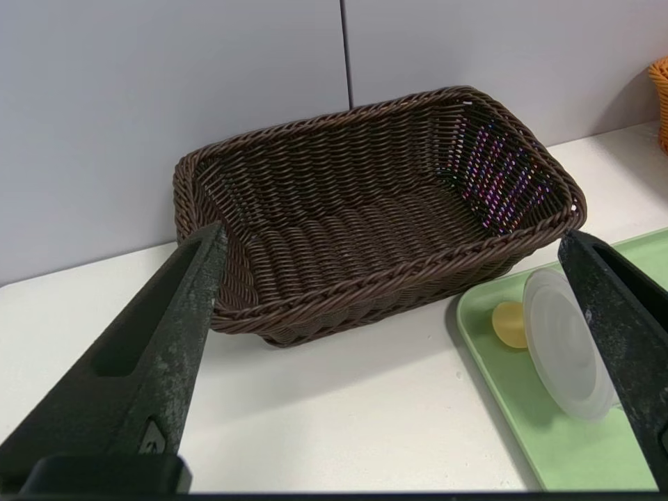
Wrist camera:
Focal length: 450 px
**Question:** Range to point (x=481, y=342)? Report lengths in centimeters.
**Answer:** Roughly 36.2 centimeters.

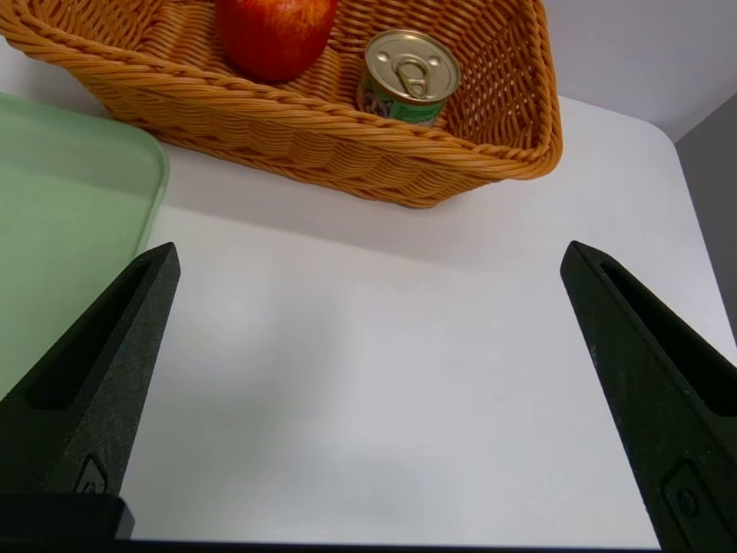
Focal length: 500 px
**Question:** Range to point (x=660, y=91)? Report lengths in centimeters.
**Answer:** Roughly 45.7 centimeters.

